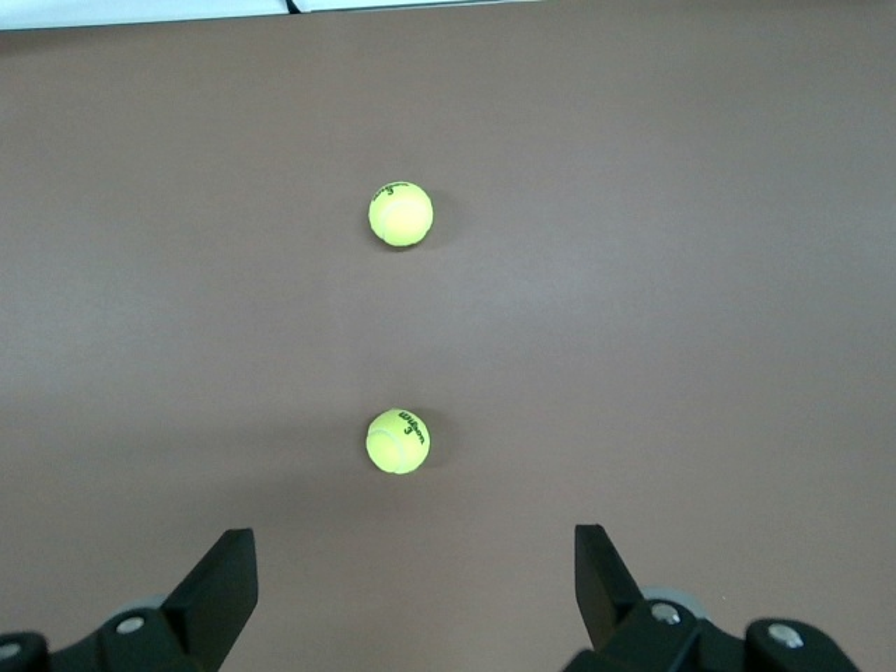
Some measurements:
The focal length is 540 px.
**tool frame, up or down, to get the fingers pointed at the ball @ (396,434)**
down

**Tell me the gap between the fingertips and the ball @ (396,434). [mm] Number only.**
401

